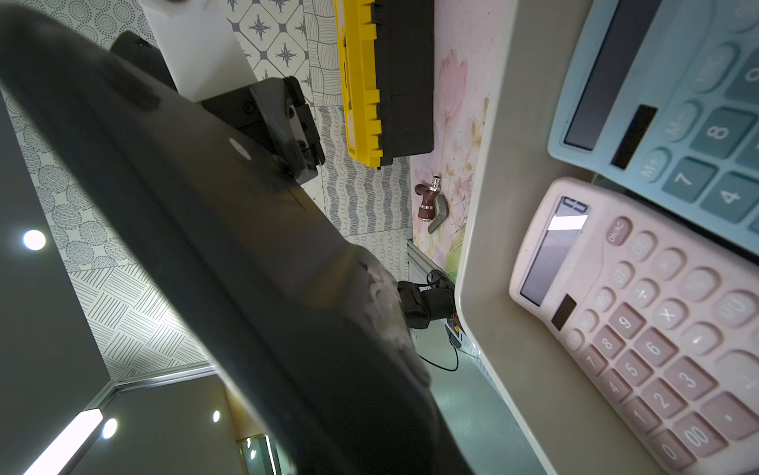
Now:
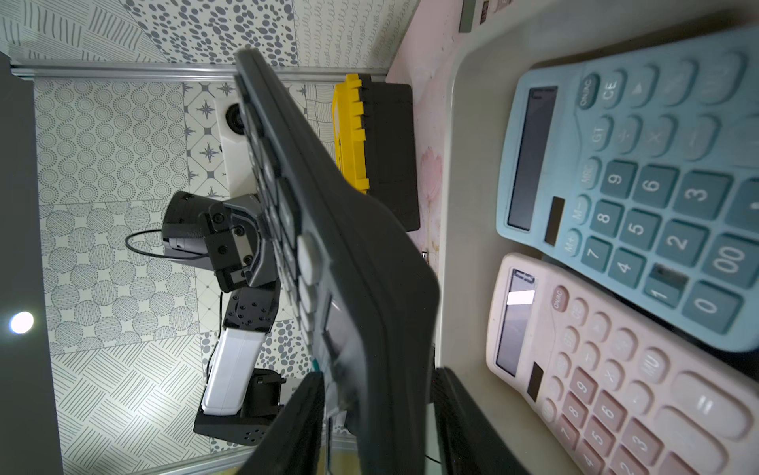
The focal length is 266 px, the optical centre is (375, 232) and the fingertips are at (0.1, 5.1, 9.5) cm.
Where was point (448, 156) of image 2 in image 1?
[501, 64]
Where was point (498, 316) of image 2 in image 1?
[532, 246]
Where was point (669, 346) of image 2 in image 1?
out of view
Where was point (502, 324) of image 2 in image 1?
[535, 255]
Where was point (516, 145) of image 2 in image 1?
[599, 33]
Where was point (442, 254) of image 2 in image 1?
[477, 179]
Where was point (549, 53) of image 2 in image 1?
out of view
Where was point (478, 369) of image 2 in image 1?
[498, 297]
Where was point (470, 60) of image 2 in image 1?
out of view
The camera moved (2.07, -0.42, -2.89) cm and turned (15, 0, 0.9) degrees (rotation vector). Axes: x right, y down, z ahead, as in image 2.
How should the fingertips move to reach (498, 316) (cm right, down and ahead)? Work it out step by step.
Same point in image 1: (532, 246)
Lens distortion: small
Corrected for the turn = (532, 246) rotated by (-15, 0, -0.9) degrees = (540, 316)
Parallax in x = 540 − 498 = 42 px
Pixels from centre = 540 − 375 = 165 px
Depth = (focal length × move right − pixels from centre × move ahead) ÷ parallax = (266 × 2.07 − 165 × (-2.89)) ÷ 42 = (550.62 − (-476.85)) ÷ 42 = 1027.47 ÷ 42 = 24.5 cm
Right of the camera ≈ 11.3 cm
Down from the camera ≈ 7.2 cm
From the fingertips = (right, down, depth) − fingertips = (11.3, 7.2, 24.5) − (0.1, 5.1, 9.5) = (11.2, 2.1, 15.0) cm
Would the fingertips close on that exact spot? no
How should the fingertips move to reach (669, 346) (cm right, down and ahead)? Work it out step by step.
Same point in image 1: out of view, so can't triangulate
Depth by eye ≈ 13.2 cm
Right of the camera ≈ 14.6 cm
Down from the camera ≈ 5.3 cm
From the fingertips = (right, down, depth) − fingertips = (14.6, 5.3, 13.2) − (0.1, 5.1, 9.5) = (14.5, 0.2, 3.7) cm
Would the fingertips close on that exact spot? no
